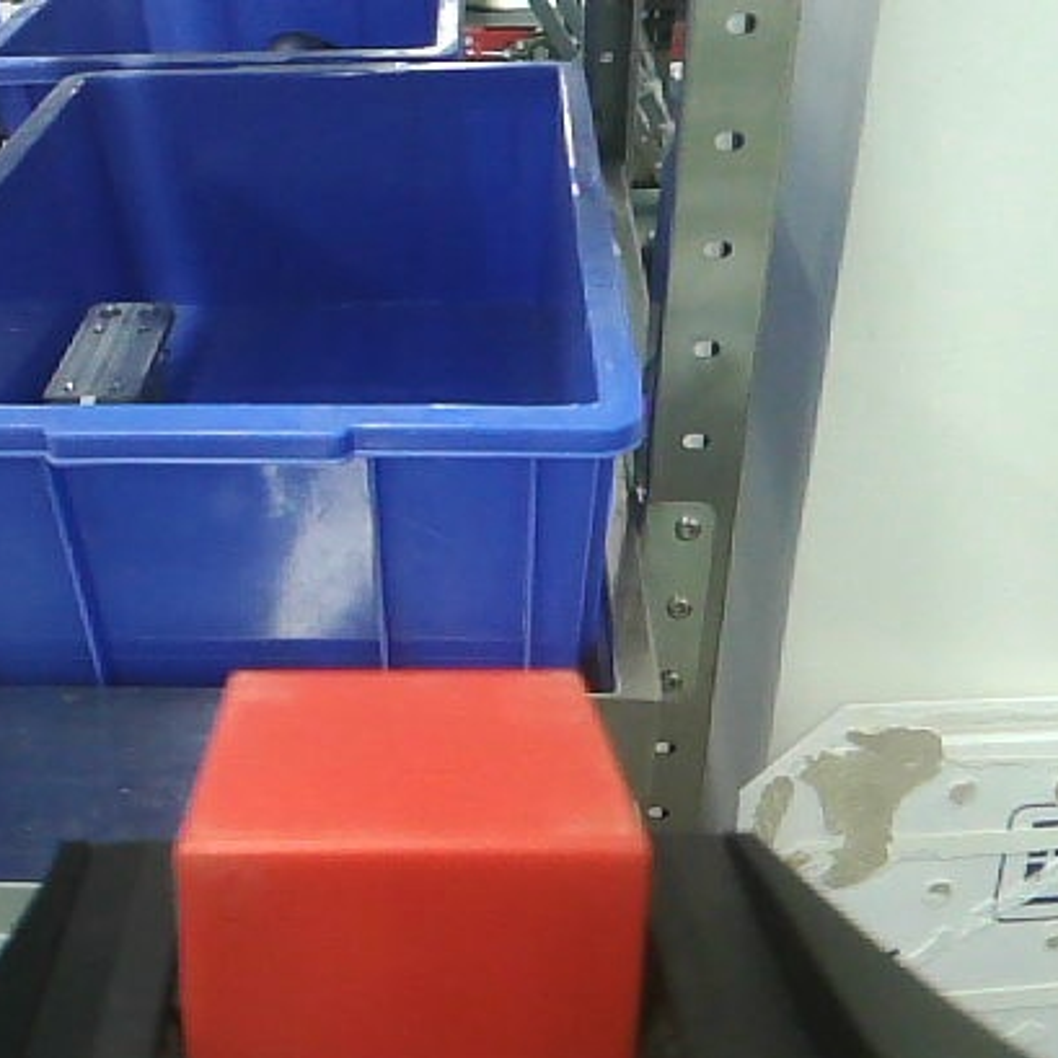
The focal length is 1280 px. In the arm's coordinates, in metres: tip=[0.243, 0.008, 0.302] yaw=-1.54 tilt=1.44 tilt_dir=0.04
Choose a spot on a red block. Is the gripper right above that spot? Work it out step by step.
Red block: at (417, 854)
Going straight down, the gripper lands at: (403, 900)
Offset right in the image ≈ 0.001 m
Offset up in the image ≈ -0.020 m (measured in the arm's xy plane; from this camera angle, the point appears above the landing spot)
Image right, in the arm's axes = (cos(yaw), sin(yaw)) = (cos(-1.54), sin(-1.54)) = (0.031, -1.000)
Image up, in the arm's axes = (-sin(yaw), cos(yaw)) = (1.000, 0.031)
Move = offset right · image right + offset up · image up = 0.001 · (0.031, -1.000) + (-0.020) · (1.000, 0.031) = (-0.020, -0.002) m
Goal = tip + move = (0.243, 0.008) + (-0.020, -0.002) = (0.223, 0.006) m
Length of the move = √((-0.020)² + (-0.002)²) = 0.02010 m
Lined up (within 0.02 m)? 0.02010 ≥ 0.02, so no
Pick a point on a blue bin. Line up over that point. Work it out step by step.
Blue bin: at (366, 466)
Going straight down, the gripper lands at: (403, 900)
Offset right in the image ≈ -0.019 m
Offset up in the image ≈ 0.367 m
Image right, in the arm's axes = (cos(yaw), sin(yaw)) = (cos(-1.54), sin(-1.54)) = (0.031, -1.000)
Image up, in the arm's axes = (-sin(yaw), cos(yaw)) = (1.000, 0.031)
Move = offset right · image right + offset up · image up = -0.019 · (0.031, -1.000) + 0.367 · (1.000, 0.031) = (0.366, 0.030) m
Goal = tip + move = (0.243, 0.008) + (0.366, 0.030) = (0.609, 0.038) m
Length of the move = √(0.366² + 0.030²) = 0.367 m
Lined up already (within 0.02 m)? 0.367 ≥ 0.02, so no
